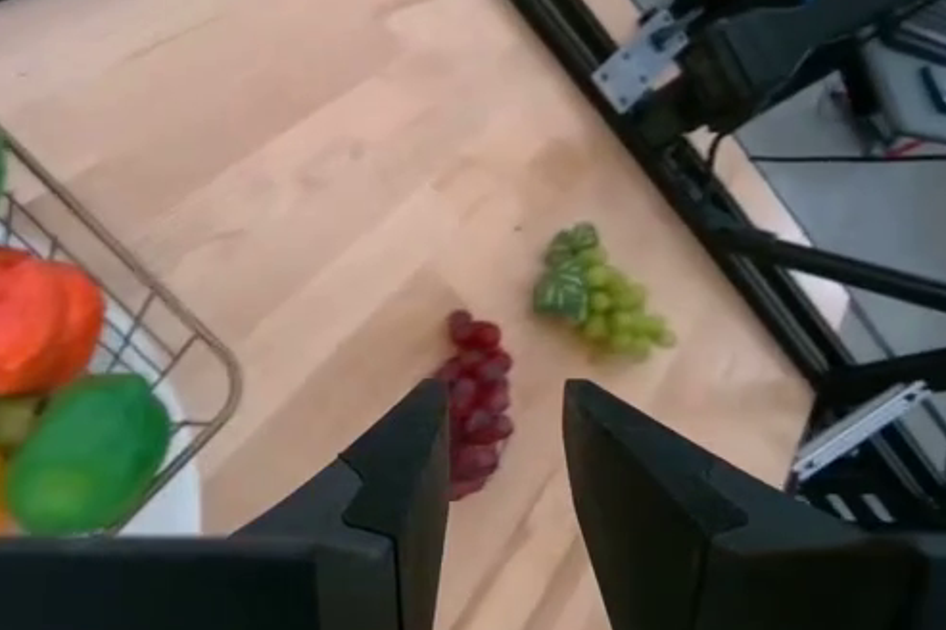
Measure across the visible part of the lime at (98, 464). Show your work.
Real size ≈ 4.5 cm
Endpoints: (36, 421), (142, 494)
Size in pixels = √((142 − 36)² + (494 − 421)²) = 129 px
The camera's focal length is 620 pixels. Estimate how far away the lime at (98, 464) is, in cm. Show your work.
Distance = focal length × real size ÷ size in pixels = 620 × 4.5 ÷ 129 = 21.6 cm
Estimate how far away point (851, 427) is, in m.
0.641
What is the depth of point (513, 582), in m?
0.447
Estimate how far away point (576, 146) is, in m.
0.611
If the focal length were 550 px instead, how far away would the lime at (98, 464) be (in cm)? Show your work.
Distance = focal length × real size ÷ size in pixels = 550 × 4.5 ÷ 129 = 19.2 cm
